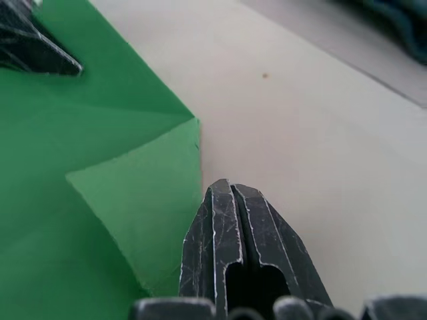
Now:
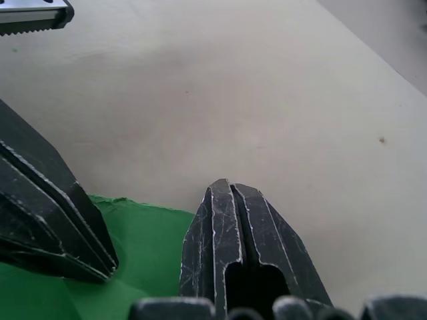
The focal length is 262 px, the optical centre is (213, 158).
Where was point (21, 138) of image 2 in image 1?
out of view
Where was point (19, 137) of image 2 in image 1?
out of view
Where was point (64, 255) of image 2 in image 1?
on the gripper
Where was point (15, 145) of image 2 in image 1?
out of view
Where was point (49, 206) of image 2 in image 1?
on the gripper
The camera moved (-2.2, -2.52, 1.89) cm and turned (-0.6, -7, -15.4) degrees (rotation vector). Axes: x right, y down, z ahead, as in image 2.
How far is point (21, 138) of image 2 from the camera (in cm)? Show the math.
Match in image 1: out of view, so can't triangulate
Depth by eye ≈ 7.0 cm
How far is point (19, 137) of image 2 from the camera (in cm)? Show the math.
Match in image 1: out of view, so can't triangulate
Depth by eye ≈ 6.9 cm
